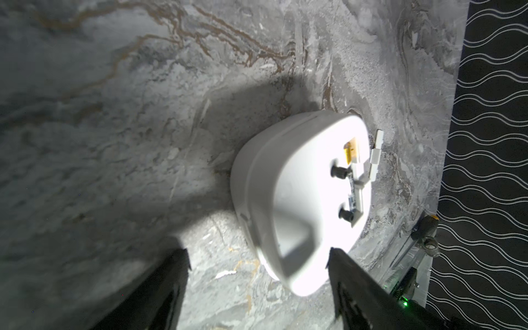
After going 3 inches forward, am I still short of the battery at <351, 151>?
[1] Yes
[2] No
-> 2
After going 10 inches forward, am I still short of the small flat white cover at <376, 151>?
[1] Yes
[2] No
-> 2
Compute the lateral displacement of the battery at <351, 151> from the center of the fingertips.
[1] 2.1 inches right
[2] 2.1 inches left
-> 1
Gripper needs to go left or right to reach the alarm at <291, 200>?
[1] left
[2] right
-> 2
